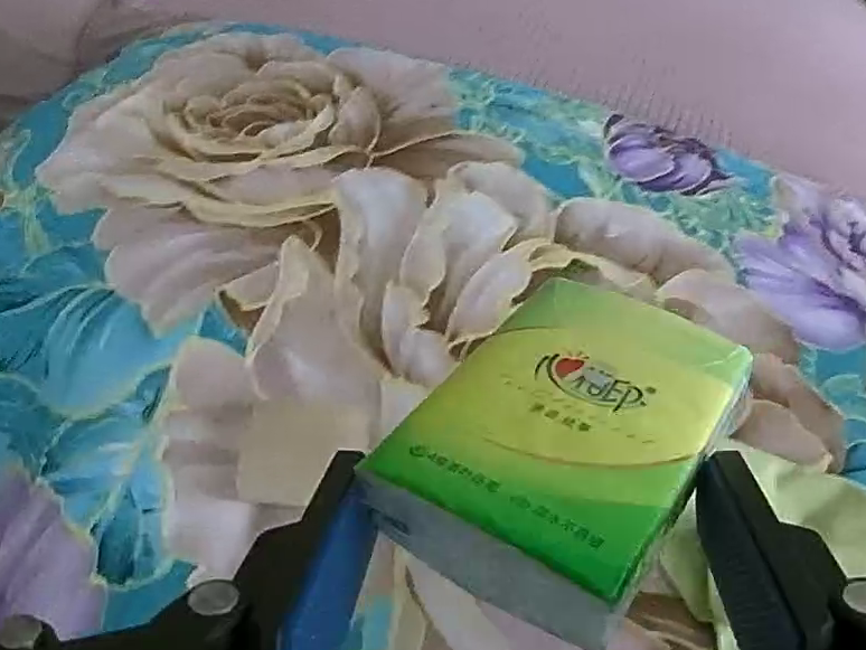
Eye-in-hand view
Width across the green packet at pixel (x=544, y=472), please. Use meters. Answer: 0.043
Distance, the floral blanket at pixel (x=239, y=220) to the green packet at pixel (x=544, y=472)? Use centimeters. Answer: 23.1
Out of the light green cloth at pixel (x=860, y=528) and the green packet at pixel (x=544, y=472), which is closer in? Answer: green packet
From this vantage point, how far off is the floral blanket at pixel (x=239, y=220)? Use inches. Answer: 11.1
